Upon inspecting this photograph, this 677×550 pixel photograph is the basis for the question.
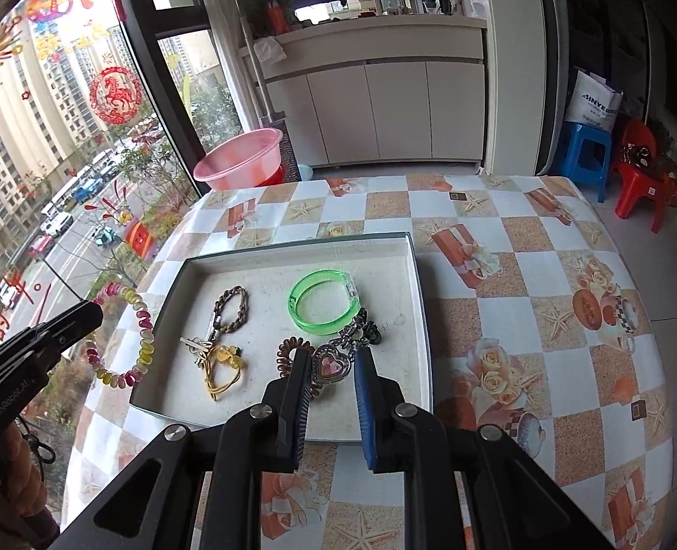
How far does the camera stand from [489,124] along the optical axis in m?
1.120

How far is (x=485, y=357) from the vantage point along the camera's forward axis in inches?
8.91

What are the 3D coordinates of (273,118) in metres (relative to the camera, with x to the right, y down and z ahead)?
(-0.320, -0.792, 1.245)

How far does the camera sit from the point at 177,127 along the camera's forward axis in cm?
92.2

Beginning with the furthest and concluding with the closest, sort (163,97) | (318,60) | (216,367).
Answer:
(318,60)
(163,97)
(216,367)

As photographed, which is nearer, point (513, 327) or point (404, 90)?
point (513, 327)

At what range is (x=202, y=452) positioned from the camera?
0.194 ft

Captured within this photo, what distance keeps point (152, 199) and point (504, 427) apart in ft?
3.964

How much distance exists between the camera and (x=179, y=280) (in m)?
0.329

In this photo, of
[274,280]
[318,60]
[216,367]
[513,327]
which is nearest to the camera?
[513,327]

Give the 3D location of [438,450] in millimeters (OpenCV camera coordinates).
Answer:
(25, 43, 57)

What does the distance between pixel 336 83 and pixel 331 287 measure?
127.3 centimetres

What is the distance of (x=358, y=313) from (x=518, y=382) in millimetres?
167

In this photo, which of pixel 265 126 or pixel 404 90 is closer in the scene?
pixel 404 90

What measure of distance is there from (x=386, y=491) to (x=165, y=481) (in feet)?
0.628

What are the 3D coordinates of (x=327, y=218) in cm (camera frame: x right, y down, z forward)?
(-1.5, -8.0, 39.7)

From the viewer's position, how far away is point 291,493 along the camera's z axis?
7.00 inches

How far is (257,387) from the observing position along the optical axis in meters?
0.244

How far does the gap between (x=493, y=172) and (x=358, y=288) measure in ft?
4.405

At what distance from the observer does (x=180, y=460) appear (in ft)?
0.165

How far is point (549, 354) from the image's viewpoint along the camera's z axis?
208 mm

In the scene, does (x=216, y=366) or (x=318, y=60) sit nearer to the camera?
(x=216, y=366)
